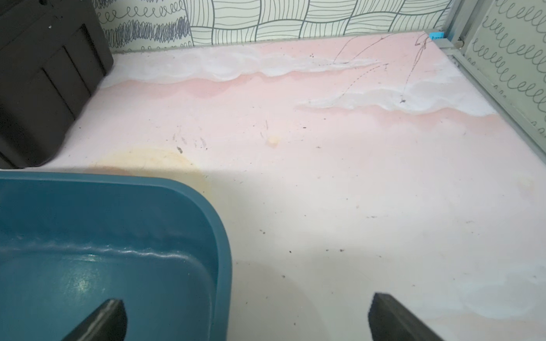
which is nearer, pixel column 41, row 142 or pixel column 147, row 258
A: pixel column 41, row 142
B: pixel column 147, row 258
Answer:
B
Please report the distance between the lens and pixel column 492, row 60.
A: 38.0 cm
B: 82.1 cm
Answer:
A
What's the distance to pixel column 266, row 315 from the camera position?
A: 16.3 cm
B: 11.1 cm
C: 23.9 cm
Answer:
A
Quick one: depth of pixel column 356, row 120?
A: 14.4 cm
B: 27.0 cm
Answer:
B
